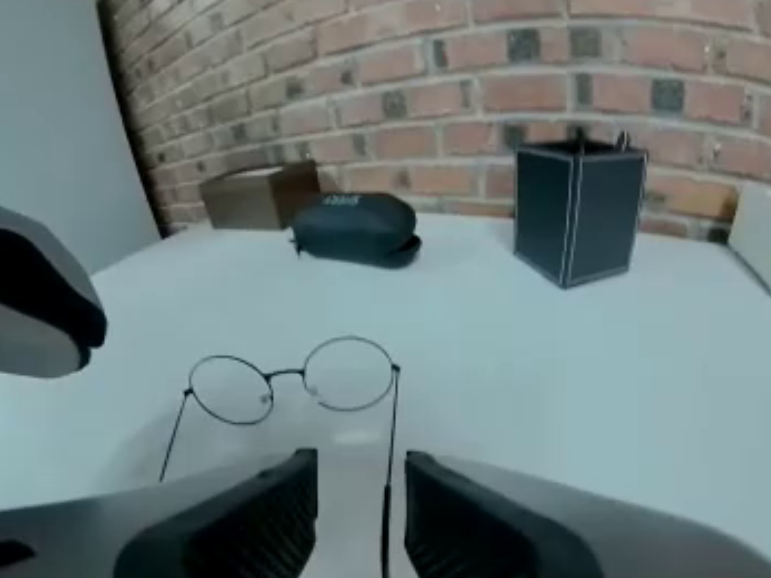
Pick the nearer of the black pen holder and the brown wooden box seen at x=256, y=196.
black pen holder
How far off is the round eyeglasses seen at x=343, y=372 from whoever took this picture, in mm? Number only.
235
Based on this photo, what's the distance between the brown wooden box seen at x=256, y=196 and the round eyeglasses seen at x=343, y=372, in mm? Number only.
404
